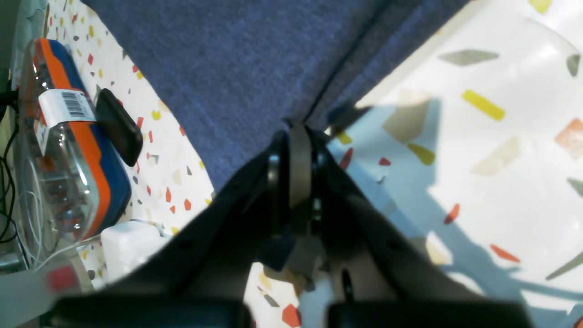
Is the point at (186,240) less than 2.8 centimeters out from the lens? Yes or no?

No.

